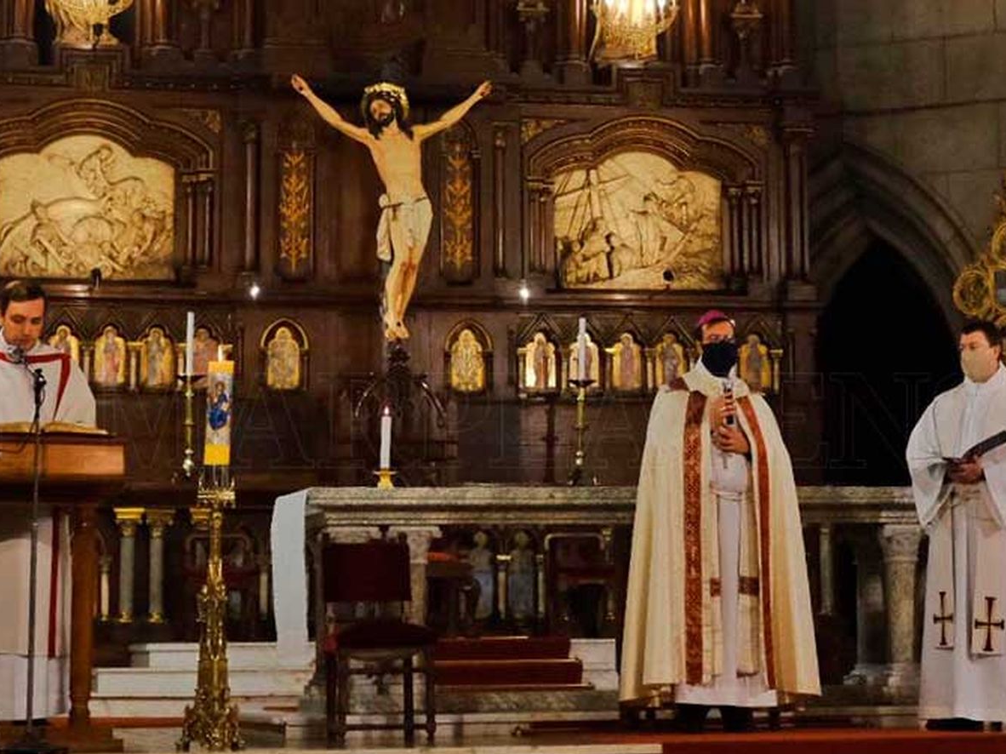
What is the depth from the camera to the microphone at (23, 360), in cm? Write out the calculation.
Opposite edges: (11, 344), (42, 394)
Physical size across the line of sight ≈ 24.8 cm
Size in the image = √((42 − 11)² + (394 − 344)²) = 59 px
Focal length ≈ 2230 px
Depth = focal length × physical size / size in the image = 2230 × 24.8 / 59 = 937.4 cm
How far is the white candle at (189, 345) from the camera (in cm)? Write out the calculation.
Opposite edges: (190, 310), (188, 379)
Physical size across the line of sight ≈ 33.9 cm
Size in the image = √((190 − 188)² + (379 − 310)²) = 69 px
Depth = focal length × physical size / size in the image = 2230 × 33.9 / 69 = 1095.6 cm
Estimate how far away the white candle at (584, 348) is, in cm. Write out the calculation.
Opposite edges: (581, 316), (585, 380)
Physical size across the line of sight ≈ 38.8 cm
Size in the image = √((585 − 581)² + (380 − 316)²) = 64 px
Depth = focal length × physical size / size in the image = 2230 × 38.8 / 64 = 1351.9 cm
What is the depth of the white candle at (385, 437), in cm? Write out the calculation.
Opposite edges: (386, 405), (384, 469)
Physical size across the line of sight ≈ 36.2 cm
Size in the image = √((386 − 384)² + (469 − 405)²) = 64 px
Depth = focal length × physical size / size in the image = 2230 × 36.2 / 64 = 1261.3 cm
